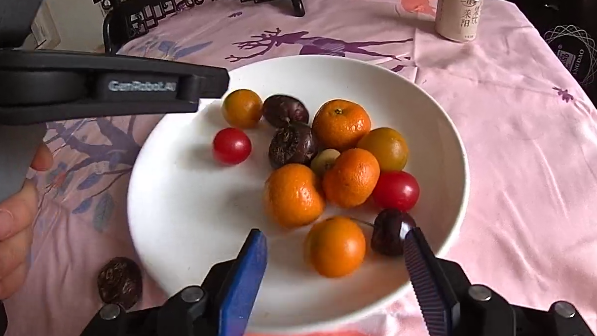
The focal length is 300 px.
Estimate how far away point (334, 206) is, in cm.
21.1
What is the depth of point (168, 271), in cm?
15.9
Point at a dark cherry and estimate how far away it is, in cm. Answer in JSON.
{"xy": [392, 232], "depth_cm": 17.0}
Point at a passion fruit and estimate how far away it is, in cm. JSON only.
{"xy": [120, 282], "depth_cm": 15.7}
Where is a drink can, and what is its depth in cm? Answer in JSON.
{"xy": [459, 7], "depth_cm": 35.0}
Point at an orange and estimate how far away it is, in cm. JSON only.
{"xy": [335, 246], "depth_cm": 15.9}
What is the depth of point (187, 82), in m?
0.10
